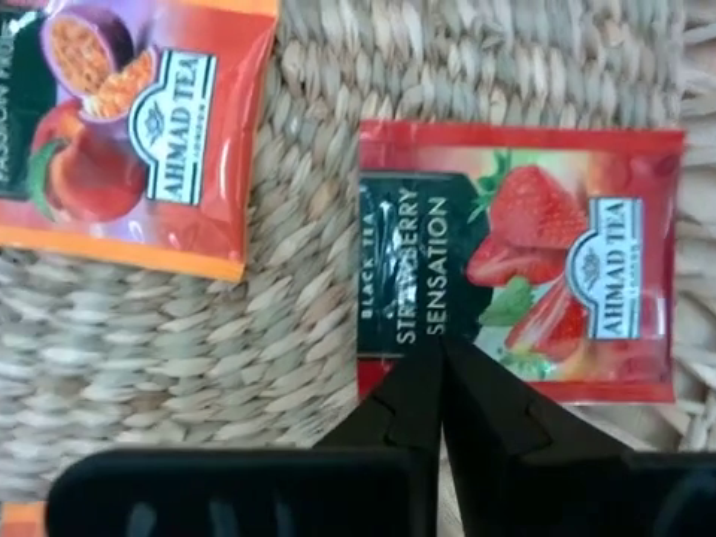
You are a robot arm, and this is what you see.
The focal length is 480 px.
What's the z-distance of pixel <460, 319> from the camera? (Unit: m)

0.11 m

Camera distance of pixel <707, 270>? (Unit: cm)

11 cm

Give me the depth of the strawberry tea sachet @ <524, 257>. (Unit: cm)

11 cm

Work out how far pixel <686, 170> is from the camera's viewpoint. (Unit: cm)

11 cm

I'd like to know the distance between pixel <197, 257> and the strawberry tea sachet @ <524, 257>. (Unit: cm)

7 cm

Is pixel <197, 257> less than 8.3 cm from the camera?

no

